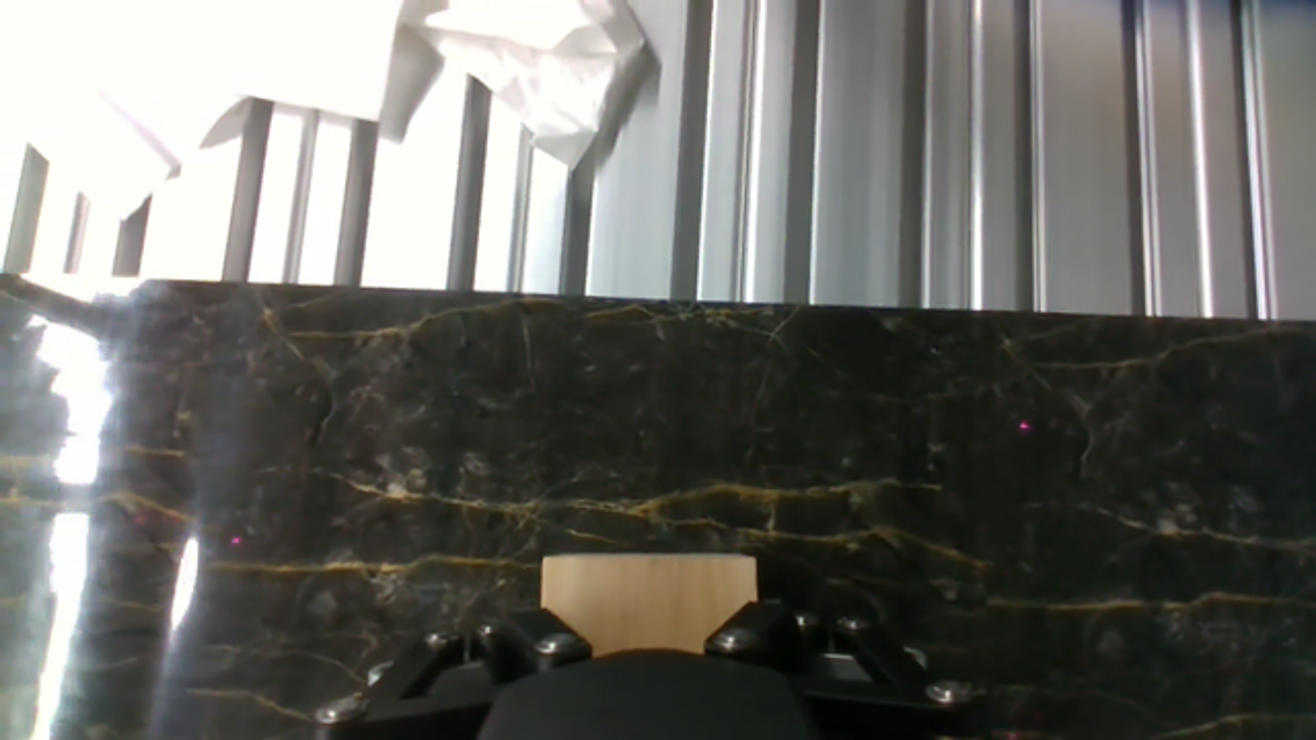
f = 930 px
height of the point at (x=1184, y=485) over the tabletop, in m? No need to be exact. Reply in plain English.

The point at (x=1184, y=485) is 0.00 m above the tabletop.

